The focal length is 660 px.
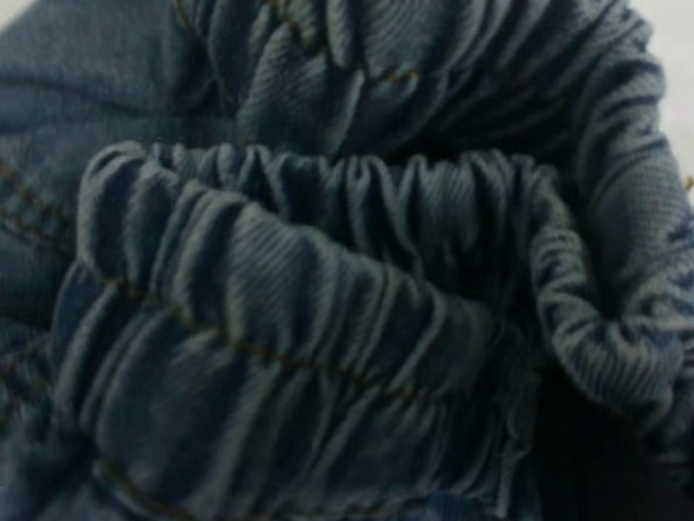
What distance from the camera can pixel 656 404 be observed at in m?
0.100

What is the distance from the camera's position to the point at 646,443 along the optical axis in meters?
0.100

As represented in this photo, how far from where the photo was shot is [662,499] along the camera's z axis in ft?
0.282

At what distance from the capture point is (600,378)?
0.101 m

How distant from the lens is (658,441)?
100 mm
